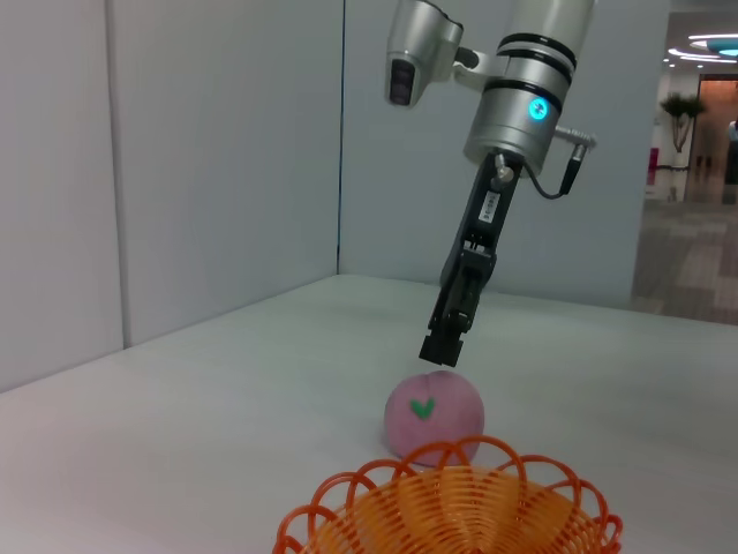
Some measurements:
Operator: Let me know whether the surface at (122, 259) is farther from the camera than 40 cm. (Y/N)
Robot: Y
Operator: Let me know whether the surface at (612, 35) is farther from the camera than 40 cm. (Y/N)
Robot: Y
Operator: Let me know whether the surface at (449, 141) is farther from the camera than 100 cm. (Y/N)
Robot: N
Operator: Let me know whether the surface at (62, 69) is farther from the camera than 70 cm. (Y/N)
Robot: N
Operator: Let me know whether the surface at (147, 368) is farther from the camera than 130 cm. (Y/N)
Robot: N
